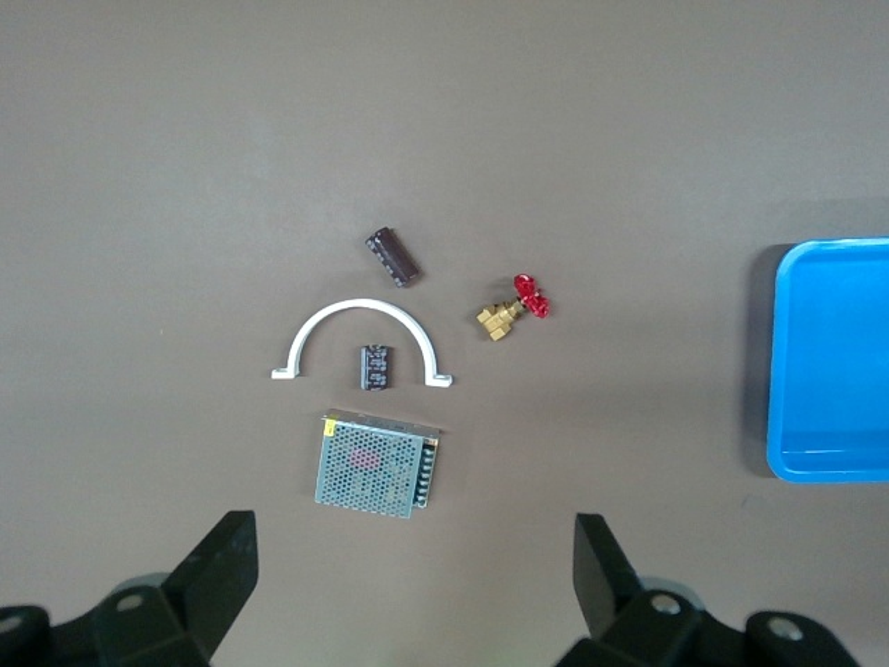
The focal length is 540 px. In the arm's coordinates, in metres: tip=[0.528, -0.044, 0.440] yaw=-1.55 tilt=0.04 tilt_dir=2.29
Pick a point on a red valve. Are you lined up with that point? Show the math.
Red valve: at (535, 302)
Spot straight below the gripper: (452, 349)
Offset right in the picture ≈ 0.086 m
Offset up in the picture ≈ 0.054 m
Picture right, in the arm's axes = (cos(yaw), sin(yaw)) = (cos(-1.55), sin(-1.55)) = (0.021, -1.000)
Picture up, in the arm's axes = (-sin(yaw), cos(yaw)) = (1.000, 0.021)
Move = offset right × picture right + offset up × picture up = 0.086 × (0.021, -1.000) + 0.054 × (1.000, 0.021) = (0.056, -0.085) m
Goal = tip + move = (0.528, -0.044) + (0.056, -0.085) = (0.584, -0.129) m
Length of the move = √(0.056² + (-0.085)²) = 0.102 m
Lined up (within 0.02 m)? 0.102 ≥ 0.02, so no
